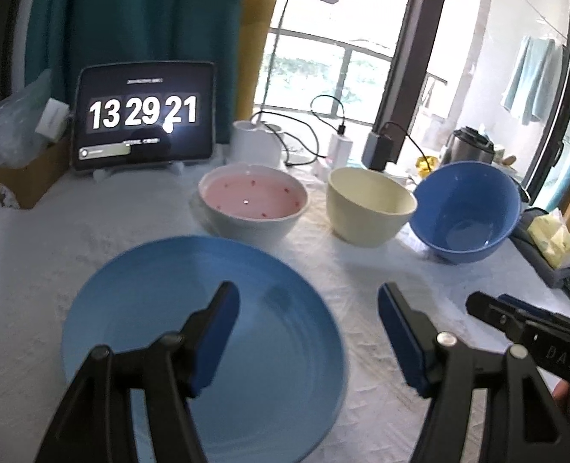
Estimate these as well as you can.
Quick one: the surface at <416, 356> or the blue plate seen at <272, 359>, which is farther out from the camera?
the blue plate seen at <272, 359>
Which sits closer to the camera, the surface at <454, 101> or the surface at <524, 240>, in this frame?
the surface at <524, 240>
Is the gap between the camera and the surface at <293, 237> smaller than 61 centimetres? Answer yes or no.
yes
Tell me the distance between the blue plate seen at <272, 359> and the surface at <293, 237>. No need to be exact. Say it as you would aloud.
sixteen centimetres
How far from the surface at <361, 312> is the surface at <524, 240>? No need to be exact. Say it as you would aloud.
forty-two centimetres
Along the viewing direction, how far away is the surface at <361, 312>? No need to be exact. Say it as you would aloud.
twenty-three centimetres
